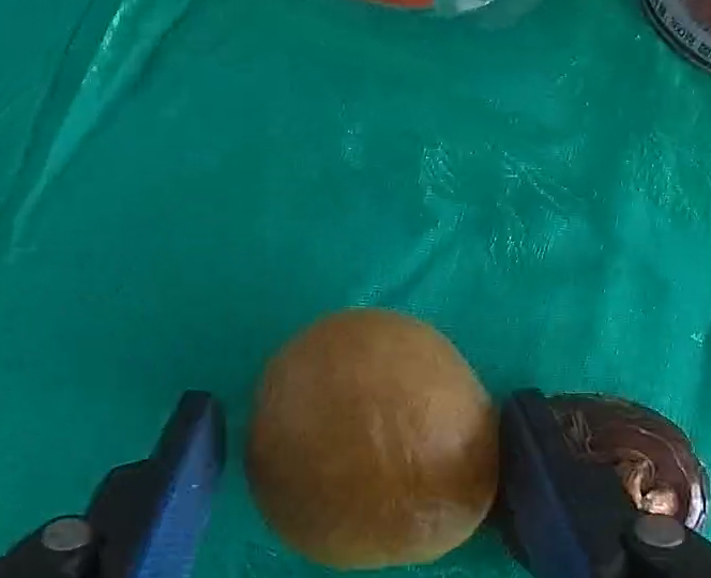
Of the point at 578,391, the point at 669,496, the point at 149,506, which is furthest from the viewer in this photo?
the point at 578,391

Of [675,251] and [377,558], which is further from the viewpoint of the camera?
[675,251]

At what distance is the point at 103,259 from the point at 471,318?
89 mm

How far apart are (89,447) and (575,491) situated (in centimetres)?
10.7

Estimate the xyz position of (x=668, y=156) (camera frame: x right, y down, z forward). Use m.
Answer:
(0.082, -0.034, 0.158)

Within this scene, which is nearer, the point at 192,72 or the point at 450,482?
the point at 450,482

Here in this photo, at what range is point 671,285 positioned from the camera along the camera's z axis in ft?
0.484

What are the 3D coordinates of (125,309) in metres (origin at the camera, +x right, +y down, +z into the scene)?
(-0.055, 0.006, 0.151)

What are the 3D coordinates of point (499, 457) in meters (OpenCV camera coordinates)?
(0.024, 0.029, 0.108)

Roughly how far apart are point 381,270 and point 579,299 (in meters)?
0.047

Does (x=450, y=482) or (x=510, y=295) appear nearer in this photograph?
(x=450, y=482)

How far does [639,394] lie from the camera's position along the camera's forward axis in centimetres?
14.0

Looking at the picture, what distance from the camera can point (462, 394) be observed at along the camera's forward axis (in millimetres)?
103

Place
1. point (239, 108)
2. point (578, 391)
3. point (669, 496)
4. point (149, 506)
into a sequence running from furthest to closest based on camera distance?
point (239, 108), point (578, 391), point (669, 496), point (149, 506)

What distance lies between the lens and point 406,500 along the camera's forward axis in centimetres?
9.5

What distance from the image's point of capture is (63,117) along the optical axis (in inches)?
6.59

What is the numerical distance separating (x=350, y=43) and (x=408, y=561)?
0.131 meters

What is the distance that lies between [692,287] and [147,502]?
0.130 metres

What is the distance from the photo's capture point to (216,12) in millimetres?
175

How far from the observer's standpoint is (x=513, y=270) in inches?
5.92

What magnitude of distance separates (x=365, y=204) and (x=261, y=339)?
0.040m

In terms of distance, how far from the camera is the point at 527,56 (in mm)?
168

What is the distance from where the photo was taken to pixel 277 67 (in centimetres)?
16.9
